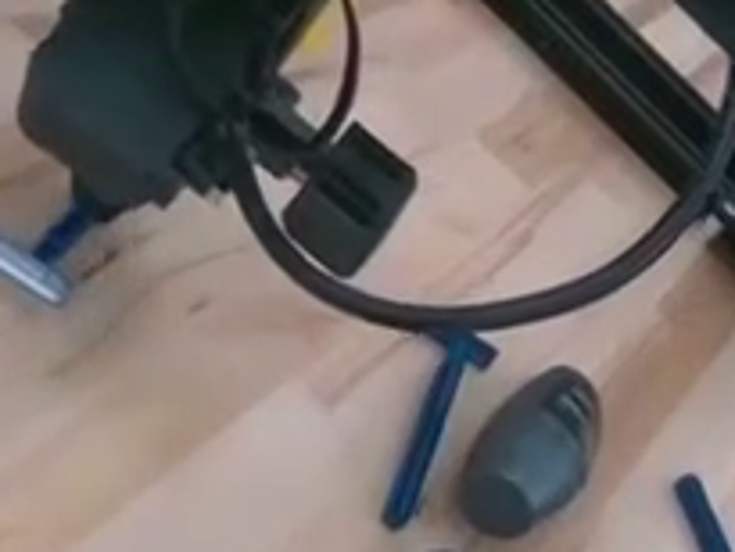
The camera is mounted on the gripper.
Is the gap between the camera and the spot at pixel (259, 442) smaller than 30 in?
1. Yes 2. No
1. Yes
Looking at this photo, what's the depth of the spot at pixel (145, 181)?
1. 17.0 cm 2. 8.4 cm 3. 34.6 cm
3. 34.6 cm
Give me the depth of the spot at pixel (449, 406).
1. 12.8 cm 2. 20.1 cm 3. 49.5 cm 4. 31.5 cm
3. 49.5 cm
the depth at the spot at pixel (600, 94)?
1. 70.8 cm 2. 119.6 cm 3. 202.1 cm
1. 70.8 cm
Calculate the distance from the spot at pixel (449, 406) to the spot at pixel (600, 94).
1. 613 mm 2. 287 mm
2. 287 mm
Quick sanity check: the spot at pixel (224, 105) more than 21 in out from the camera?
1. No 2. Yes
1. No
